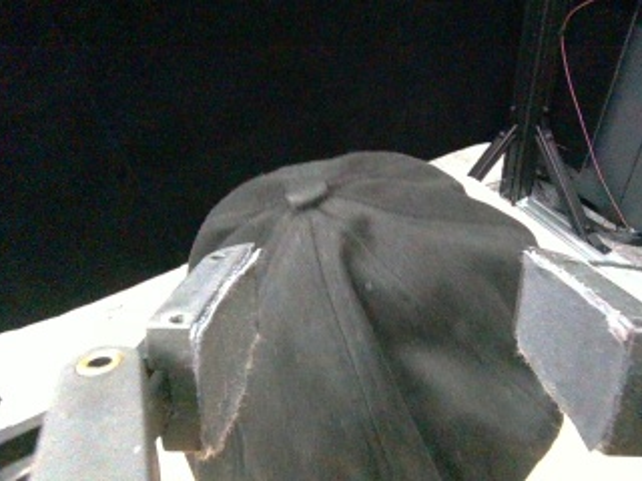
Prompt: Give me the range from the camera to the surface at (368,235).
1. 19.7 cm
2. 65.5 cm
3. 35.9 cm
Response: 1

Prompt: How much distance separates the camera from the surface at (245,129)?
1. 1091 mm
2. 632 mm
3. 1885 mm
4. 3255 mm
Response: 1

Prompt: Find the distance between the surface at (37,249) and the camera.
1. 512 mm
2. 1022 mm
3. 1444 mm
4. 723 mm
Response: 2

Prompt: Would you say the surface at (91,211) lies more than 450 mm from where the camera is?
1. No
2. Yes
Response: 2

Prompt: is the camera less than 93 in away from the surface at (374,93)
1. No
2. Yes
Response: 2

